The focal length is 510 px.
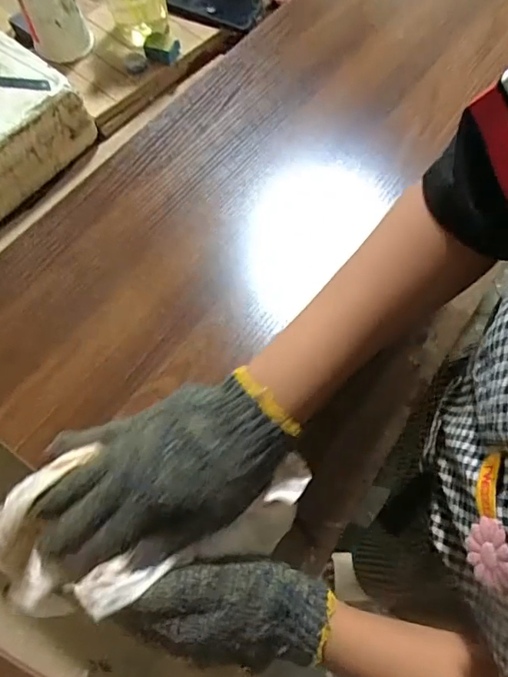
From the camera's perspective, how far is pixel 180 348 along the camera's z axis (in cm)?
42.6

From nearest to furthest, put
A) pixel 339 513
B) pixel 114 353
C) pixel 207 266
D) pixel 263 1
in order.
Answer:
pixel 114 353
pixel 207 266
pixel 339 513
pixel 263 1

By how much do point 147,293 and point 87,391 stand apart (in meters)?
0.095

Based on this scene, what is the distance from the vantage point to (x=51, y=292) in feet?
1.531

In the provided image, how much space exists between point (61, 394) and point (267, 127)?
32.2 cm

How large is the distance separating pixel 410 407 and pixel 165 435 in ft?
1.103

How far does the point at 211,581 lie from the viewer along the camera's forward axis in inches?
12.80

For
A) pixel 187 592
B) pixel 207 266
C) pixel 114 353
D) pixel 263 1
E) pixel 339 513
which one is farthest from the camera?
pixel 263 1

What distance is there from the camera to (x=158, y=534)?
32.5 cm

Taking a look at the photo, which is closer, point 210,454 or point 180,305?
point 210,454

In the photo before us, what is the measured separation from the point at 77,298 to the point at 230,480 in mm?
228

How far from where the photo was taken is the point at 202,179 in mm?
512

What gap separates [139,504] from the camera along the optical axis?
321 millimetres

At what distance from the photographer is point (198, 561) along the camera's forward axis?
0.344 m

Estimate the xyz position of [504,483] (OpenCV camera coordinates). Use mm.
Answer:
(140, 82, 265)

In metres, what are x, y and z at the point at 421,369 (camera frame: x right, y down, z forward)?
(0.205, 0.040, 0.602)

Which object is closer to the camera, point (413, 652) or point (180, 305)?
point (413, 652)

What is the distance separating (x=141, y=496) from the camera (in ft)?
1.058

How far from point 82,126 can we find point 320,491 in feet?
2.055

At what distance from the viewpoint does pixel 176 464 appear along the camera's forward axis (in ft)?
1.059

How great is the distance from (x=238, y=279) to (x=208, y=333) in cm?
6.1

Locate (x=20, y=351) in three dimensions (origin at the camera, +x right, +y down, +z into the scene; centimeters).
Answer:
(-18.6, 1.4, 44.5)

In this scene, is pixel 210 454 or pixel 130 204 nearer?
pixel 210 454
